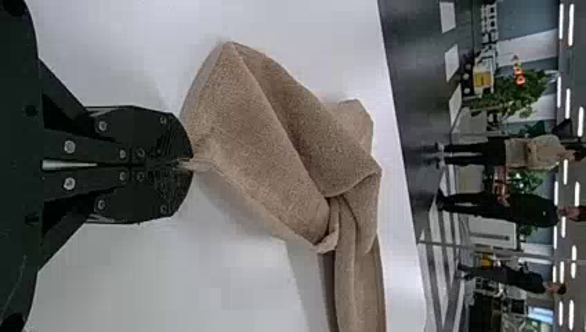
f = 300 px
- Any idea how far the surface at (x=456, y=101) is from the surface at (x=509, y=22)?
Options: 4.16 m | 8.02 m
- 8.02 m
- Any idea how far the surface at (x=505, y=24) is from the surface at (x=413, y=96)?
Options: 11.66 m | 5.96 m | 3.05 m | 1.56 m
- 11.66 m
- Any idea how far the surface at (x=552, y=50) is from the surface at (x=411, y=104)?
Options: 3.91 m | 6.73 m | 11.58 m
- 11.58 m
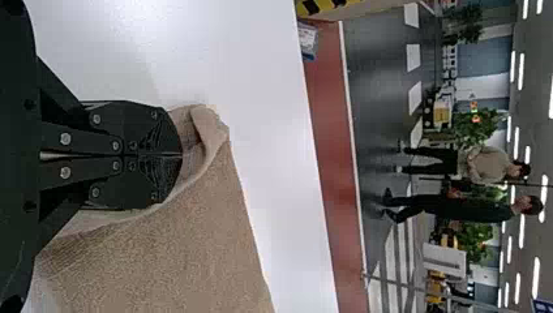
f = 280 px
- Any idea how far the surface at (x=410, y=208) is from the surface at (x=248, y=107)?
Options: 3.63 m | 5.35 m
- 5.35 m
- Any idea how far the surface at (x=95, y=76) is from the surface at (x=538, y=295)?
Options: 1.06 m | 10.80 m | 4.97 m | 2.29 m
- 10.80 m
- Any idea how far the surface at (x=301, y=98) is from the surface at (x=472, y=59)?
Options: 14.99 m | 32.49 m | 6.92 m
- 14.99 m
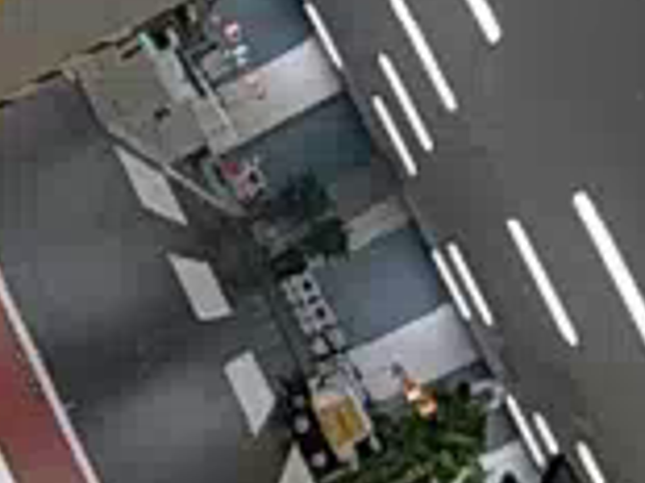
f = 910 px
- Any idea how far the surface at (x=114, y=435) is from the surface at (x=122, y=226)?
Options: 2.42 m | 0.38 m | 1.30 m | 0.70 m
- 2.42 m
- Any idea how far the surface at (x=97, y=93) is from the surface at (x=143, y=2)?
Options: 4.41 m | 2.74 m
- 4.41 m
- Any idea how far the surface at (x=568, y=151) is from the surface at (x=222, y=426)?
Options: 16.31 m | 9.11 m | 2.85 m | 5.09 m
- 2.85 m
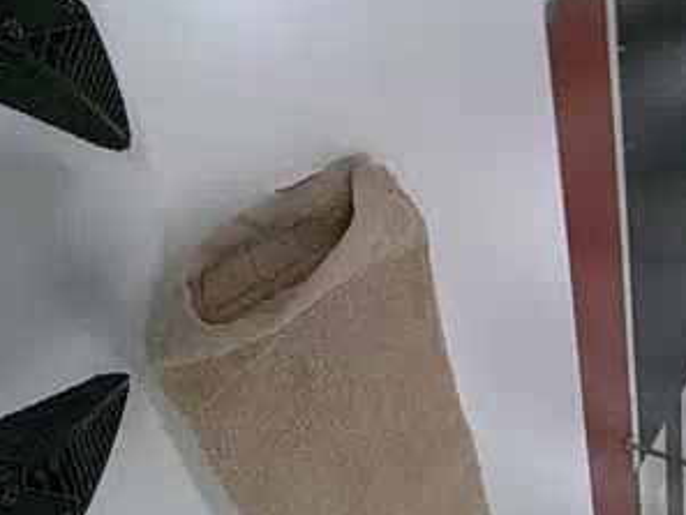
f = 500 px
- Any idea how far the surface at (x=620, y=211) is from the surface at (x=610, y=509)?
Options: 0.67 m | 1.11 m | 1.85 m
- 1.85 m
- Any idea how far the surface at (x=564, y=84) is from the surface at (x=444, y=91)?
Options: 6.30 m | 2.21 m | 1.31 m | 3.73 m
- 2.21 m
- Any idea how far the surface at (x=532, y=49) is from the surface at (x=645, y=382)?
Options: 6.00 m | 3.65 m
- 3.65 m
